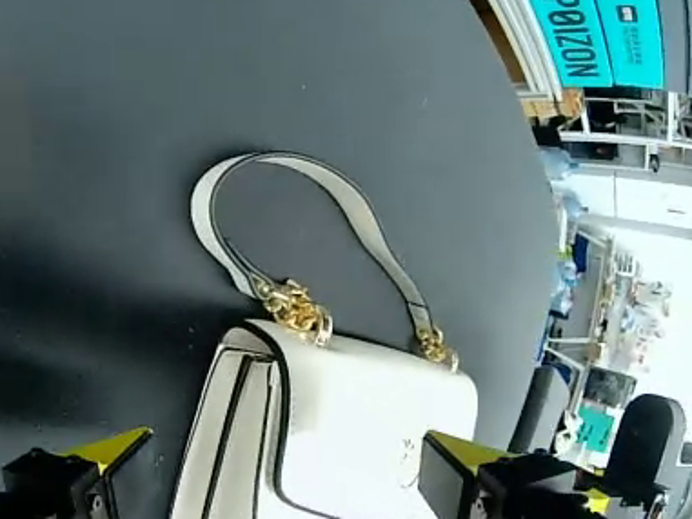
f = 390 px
**Question:** Compute the depth of the bag near (326,461) in camera coordinates.
**Answer:** 14 cm

**Question:** From the camera's point of view, is the handle near (358,211) or the spot at (589,236) farther away?
**Answer:** The spot at (589,236)

**Question:** Could you tell me how far apart the handle near (358,211) and the bag near (326,461) really are?
**Answer:** 13 cm

**Question:** What depth does the camera see the spot at (480,71) at?
**Answer:** 36 cm

**Question:** How far away from the viewer does the spot at (563,251) sit?
**Answer:** 380 cm

**Question:** Say the depth of the spot at (307,356).
**Answer:** 14 cm

**Question:** Find the distance between the spot at (218,492) and the camera.
**Answer:** 13 cm

**Question:** What is the Euclidean distance between the spot at (138,149) and the spot at (218,492)?
**Answer:** 14 cm

